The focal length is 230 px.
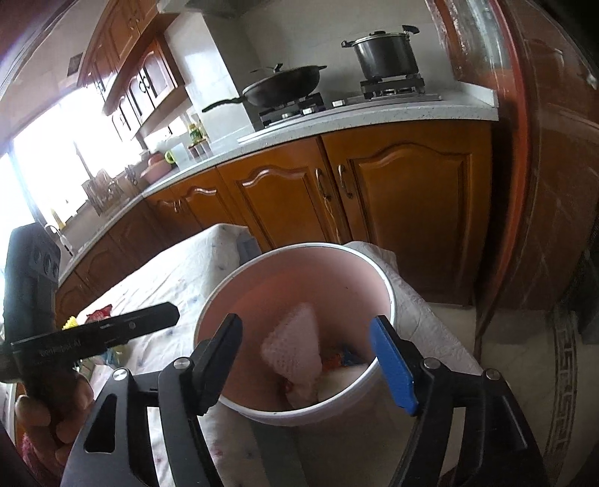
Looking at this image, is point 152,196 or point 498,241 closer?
point 498,241

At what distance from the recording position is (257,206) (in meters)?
0.876

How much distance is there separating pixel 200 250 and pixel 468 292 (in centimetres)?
87.8

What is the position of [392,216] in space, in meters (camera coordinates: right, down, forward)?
(0.265, -0.123, 0.653)

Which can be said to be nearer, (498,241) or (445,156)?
(445,156)

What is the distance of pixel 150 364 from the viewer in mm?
243

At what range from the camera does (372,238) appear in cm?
74.9

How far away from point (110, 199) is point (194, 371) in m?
2.006

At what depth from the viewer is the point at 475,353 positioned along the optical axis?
2.055 feet

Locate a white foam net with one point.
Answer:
(296, 345)

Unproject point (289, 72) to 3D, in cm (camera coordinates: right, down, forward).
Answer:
(-5.2, -66.6, 63.7)

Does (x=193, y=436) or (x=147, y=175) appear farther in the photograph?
(x=147, y=175)

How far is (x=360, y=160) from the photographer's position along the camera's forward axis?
57.5 centimetres

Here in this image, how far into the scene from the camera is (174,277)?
1.269ft

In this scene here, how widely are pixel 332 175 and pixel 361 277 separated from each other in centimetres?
47.4

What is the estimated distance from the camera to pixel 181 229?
4.255 feet

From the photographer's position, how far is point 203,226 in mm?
1168

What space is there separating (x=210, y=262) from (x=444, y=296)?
826 mm
